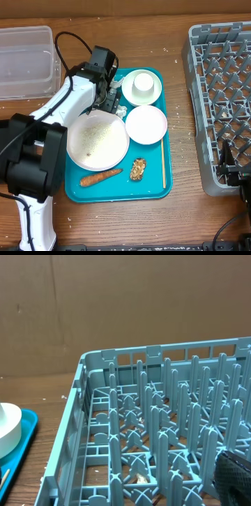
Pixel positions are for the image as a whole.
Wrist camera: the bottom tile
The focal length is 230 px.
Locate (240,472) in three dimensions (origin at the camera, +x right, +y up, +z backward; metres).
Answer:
(0.040, -0.032, -0.081)

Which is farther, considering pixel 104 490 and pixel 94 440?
pixel 94 440

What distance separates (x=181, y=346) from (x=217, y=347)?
3.33 inches

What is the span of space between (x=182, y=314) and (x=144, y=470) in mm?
419

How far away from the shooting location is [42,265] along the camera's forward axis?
506mm

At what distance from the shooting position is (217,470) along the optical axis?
0.322 feet

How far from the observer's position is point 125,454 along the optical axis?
323 mm

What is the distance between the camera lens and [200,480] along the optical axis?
0.911 ft

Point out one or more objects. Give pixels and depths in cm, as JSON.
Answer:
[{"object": "cardboard wall", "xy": [95, 311], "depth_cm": 56.4}]

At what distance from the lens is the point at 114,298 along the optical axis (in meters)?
0.551

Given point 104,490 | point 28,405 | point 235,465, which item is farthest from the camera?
point 28,405

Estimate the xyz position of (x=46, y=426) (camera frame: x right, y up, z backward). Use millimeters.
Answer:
(-149, -87, -419)

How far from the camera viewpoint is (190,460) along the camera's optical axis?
32.1cm

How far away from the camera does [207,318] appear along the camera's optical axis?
0.589 meters

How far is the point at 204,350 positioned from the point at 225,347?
5.1cm

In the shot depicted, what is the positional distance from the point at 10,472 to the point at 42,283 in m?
0.424

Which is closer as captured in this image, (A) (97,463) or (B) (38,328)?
(A) (97,463)

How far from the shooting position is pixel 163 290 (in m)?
0.550
